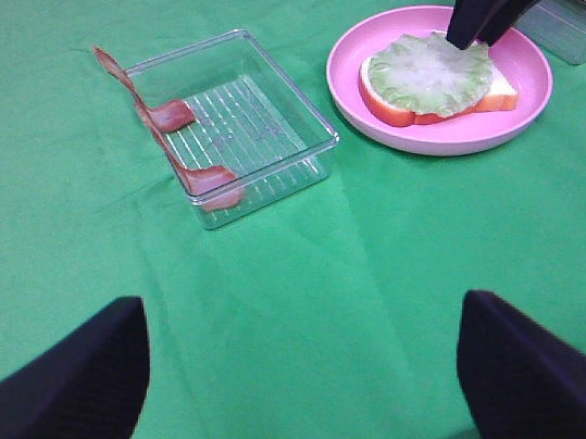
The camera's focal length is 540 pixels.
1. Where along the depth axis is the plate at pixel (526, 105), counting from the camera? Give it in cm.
49.5 centimeters
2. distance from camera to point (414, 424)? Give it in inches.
13.7 inches
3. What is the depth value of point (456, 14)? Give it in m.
0.483 meters
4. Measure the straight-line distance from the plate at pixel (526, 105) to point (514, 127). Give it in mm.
51 millimeters
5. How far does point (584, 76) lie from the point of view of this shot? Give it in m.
0.534 meters
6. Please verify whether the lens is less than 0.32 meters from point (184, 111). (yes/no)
no
